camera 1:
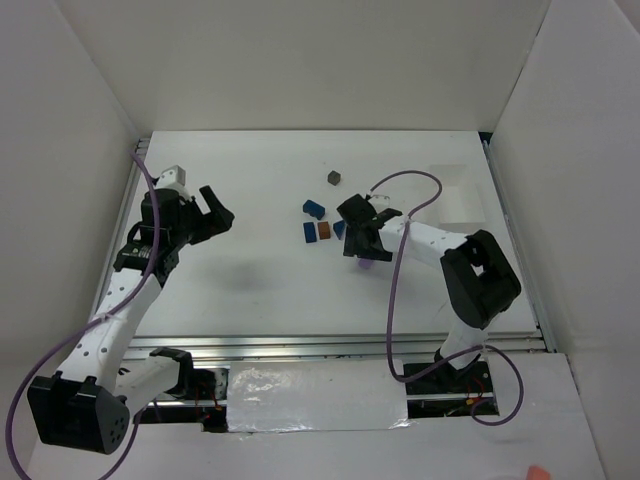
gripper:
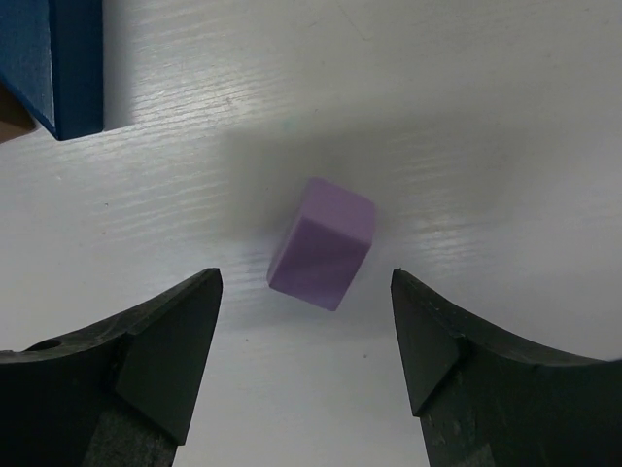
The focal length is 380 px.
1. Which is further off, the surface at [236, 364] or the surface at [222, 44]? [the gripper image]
the surface at [236, 364]
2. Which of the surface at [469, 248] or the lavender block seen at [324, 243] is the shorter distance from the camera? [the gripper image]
the lavender block seen at [324, 243]
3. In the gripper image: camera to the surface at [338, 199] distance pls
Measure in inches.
6.0in
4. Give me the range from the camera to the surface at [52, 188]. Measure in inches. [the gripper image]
6.2in
